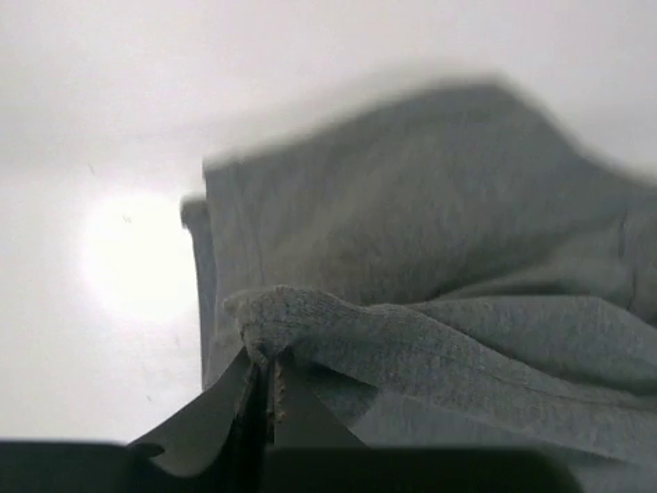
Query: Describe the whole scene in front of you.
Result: I see a piece of grey fabric lying on a pale, shiny surface, with a bright patch of light reflected on the left. My dark gripper reaches in from the bottom edge, and its tips are at a raised fold of the cloth.
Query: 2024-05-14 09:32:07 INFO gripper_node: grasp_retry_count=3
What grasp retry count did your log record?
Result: 3
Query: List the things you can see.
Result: Grey cloth, white surface, dark gripper
Query: From this vantage point, how far off is the point at (308, 243)? Measure in inches.
Result: approximately 12.1 inches
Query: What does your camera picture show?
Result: It shows my dark gripper at a fold of grey cloth on a glossy white surface.
